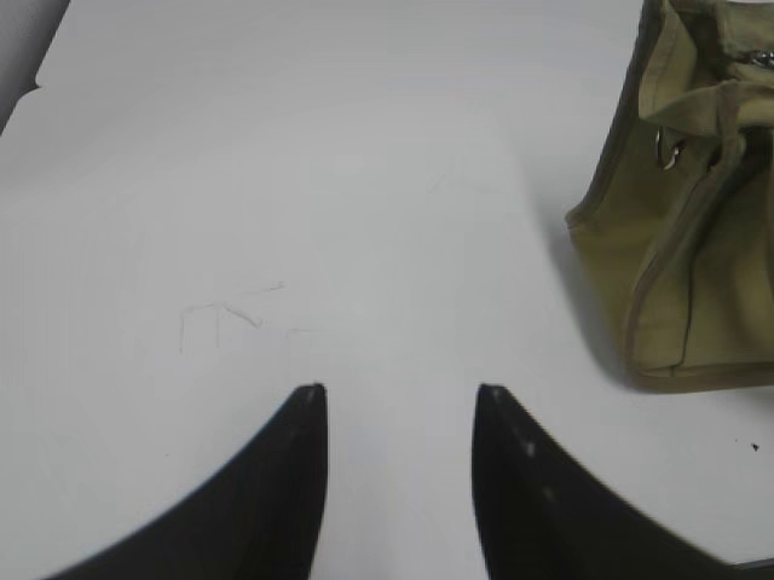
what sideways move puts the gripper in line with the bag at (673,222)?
Close to 129 mm to the right.
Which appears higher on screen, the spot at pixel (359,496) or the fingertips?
The fingertips are higher in the 2D image.
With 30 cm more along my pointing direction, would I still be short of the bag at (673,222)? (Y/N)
N.
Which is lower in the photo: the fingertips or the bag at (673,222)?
The fingertips are lower in the photo.
